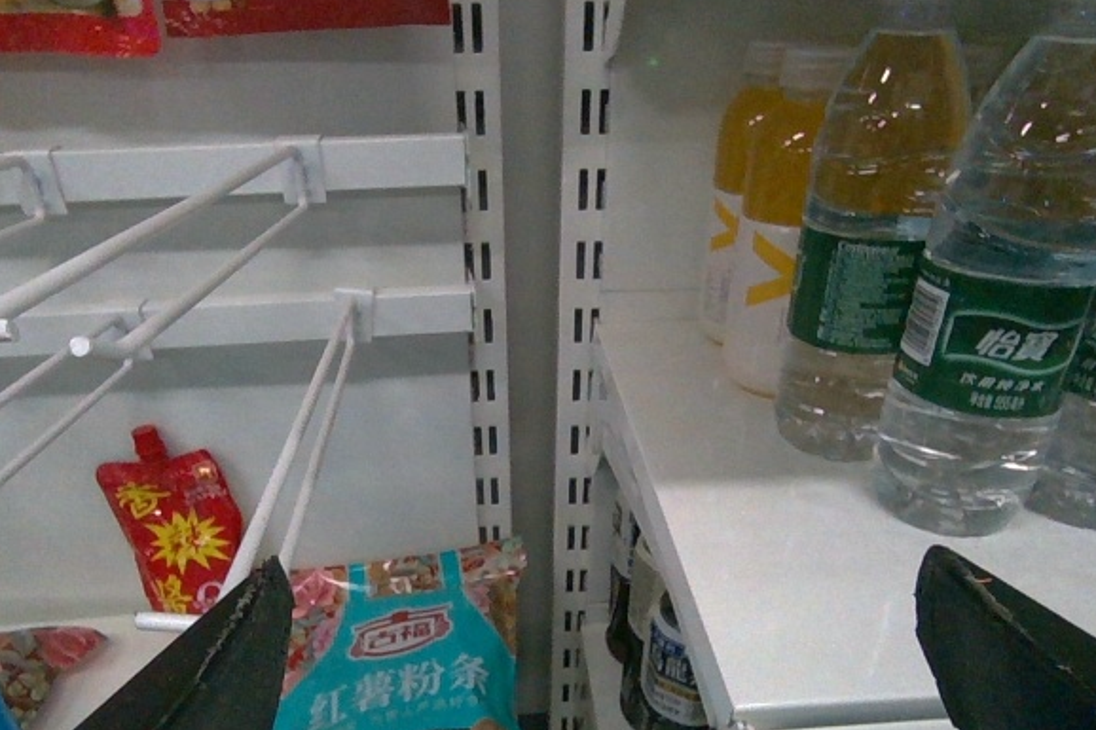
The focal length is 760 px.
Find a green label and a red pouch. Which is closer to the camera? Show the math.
Green label: at (852, 289), depth ≈ 34.0 cm
Red pouch: at (175, 507), depth ≈ 57.7 cm
Compare the depths: 34.0 < 57.7
Closer: green label
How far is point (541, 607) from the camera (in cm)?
71.0
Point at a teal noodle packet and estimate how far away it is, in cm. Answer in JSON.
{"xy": [402, 711], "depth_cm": 49.2}
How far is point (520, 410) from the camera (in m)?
0.606
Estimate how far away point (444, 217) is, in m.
0.503
